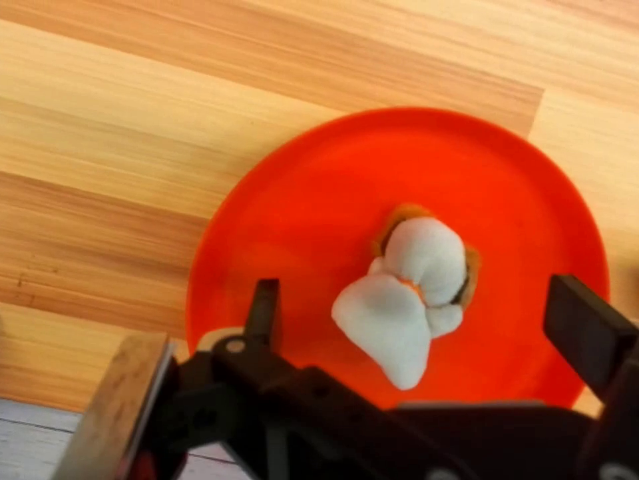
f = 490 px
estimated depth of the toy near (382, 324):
7.4 inches.
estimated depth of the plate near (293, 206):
8.5 inches.
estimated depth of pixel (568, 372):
9.1 inches.
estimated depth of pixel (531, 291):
9.0 inches.
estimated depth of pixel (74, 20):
7.7 inches.
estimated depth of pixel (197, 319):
8.5 inches.
